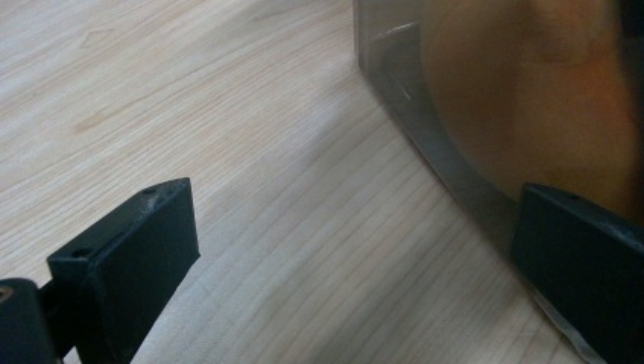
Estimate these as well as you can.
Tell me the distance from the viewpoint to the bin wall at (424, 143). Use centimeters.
16.0 cm.
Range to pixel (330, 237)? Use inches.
5.5 in.
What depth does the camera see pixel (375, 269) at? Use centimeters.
13.5 cm.
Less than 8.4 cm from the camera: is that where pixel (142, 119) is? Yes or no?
No.
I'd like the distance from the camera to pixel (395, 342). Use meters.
0.123 m.
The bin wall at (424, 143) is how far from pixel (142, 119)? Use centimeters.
14.4 cm.
